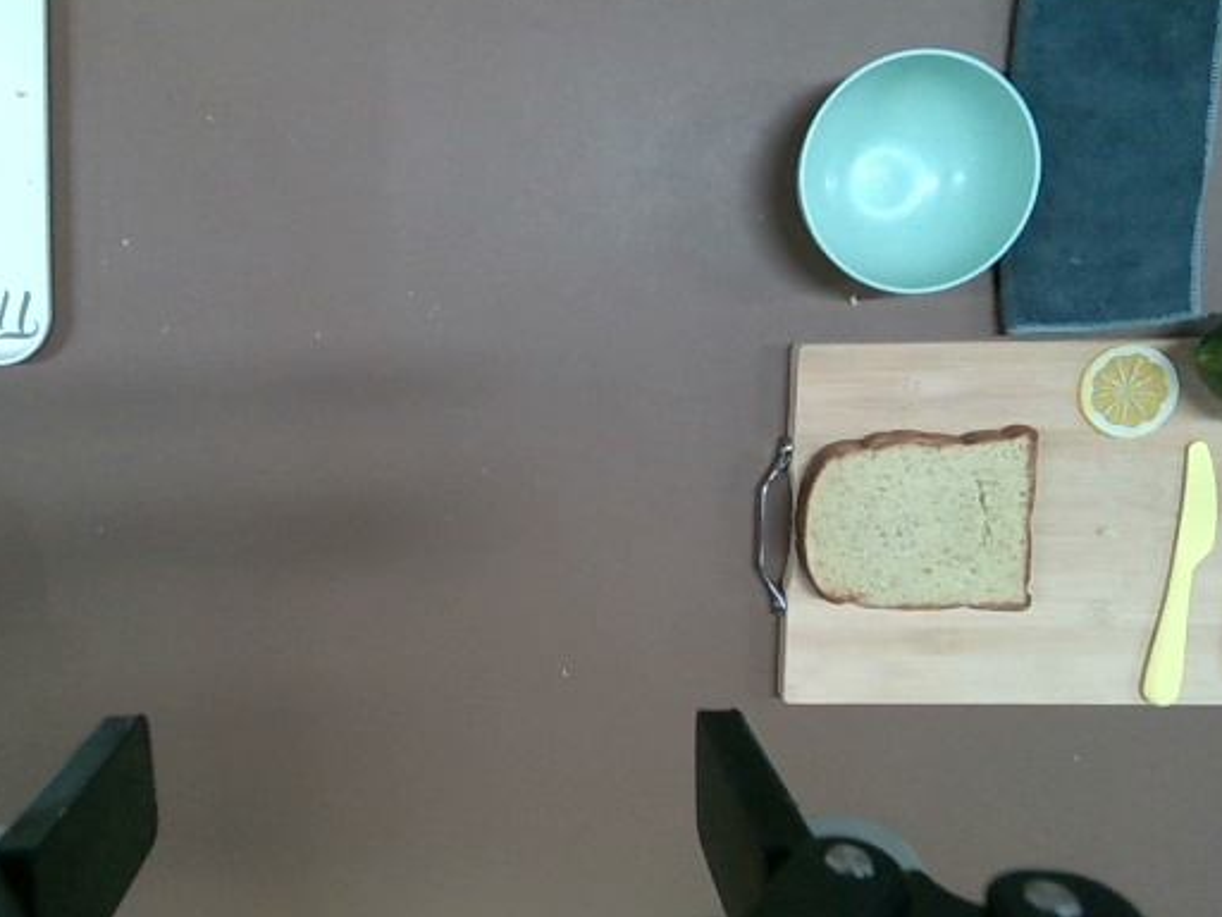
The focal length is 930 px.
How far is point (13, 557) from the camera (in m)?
0.617
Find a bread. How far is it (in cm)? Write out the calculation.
Position in the image: (908, 517)
Opposite edges: (798, 514), (1029, 518)
Size in pixels = √((1029 − 798)² + (518 − 514)²) = 231 px
Physical size ≈ 14.2 cm
Distance = focal length × physical size ÷ size in pixels = 930 × 14.2 ÷ 231 = 57.2 cm
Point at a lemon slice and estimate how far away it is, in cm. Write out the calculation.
Position in the image: (1127, 392)
Opposite edges: (1079, 391), (1177, 391)
Size in pixels = 1177 − 1079 = 98 px
Physical size ≈ 5.9 cm
Distance = focal length × physical size ÷ size in pixels = 930 × 5.9 ÷ 98 = 56.0 cm
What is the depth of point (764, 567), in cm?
59.8
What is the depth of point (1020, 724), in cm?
60.8
